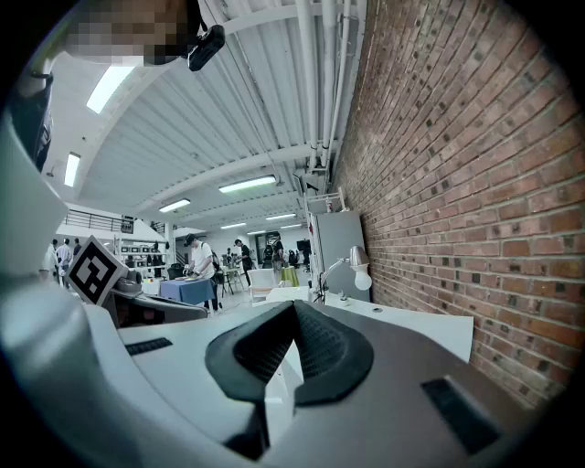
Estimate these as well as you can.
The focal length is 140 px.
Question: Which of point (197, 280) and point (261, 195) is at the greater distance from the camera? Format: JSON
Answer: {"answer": "point (261, 195)"}

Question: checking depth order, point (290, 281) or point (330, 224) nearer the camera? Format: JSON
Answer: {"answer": "point (330, 224)"}

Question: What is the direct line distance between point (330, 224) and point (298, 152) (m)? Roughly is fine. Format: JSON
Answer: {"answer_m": 1.5}

